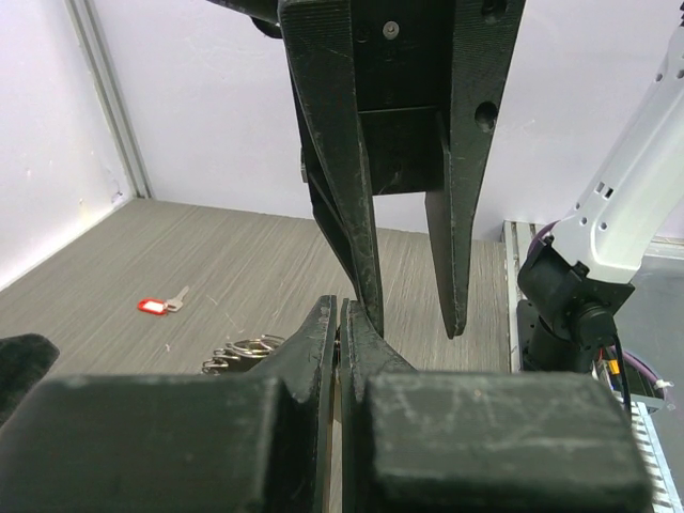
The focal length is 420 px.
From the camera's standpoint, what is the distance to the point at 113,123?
790mm

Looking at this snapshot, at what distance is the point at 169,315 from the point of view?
554mm

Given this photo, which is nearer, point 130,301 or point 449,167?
point 449,167

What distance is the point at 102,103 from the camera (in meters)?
0.765

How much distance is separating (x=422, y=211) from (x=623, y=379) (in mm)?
397

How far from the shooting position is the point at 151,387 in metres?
0.033

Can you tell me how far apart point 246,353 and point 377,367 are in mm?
428

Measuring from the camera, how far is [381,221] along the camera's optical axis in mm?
754

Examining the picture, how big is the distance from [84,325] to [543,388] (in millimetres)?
625

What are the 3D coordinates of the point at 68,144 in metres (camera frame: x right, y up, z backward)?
(-0.470, 0.196, -0.713)

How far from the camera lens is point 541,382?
3.4 cm

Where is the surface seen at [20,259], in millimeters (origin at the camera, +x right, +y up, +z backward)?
(-505, -1, -651)

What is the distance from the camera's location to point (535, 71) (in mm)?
582

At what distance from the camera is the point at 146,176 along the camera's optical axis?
0.867 m

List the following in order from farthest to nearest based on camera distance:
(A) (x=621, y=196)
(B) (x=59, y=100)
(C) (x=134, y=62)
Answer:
1. (C) (x=134, y=62)
2. (B) (x=59, y=100)
3. (A) (x=621, y=196)

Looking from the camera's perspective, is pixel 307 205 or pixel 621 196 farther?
pixel 307 205

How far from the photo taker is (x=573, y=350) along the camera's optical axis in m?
0.405

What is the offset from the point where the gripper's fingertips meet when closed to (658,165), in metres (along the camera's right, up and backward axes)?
(0.234, 0.085, -0.153)

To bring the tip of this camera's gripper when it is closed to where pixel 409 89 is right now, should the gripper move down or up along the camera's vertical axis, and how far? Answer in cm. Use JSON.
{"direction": "up", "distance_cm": 7.8}

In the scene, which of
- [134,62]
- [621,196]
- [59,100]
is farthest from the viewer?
[134,62]

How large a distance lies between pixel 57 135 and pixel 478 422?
84.5cm

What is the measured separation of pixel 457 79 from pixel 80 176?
79.8 cm

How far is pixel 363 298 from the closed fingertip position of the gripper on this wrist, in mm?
12

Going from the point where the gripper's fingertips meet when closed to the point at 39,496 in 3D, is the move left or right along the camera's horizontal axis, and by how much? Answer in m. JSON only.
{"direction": "left", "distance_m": 0.019}

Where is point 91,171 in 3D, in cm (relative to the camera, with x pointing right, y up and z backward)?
(-46.3, 16.1, -76.7)

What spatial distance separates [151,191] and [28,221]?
25.9 cm

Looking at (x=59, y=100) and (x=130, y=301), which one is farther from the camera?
(x=59, y=100)
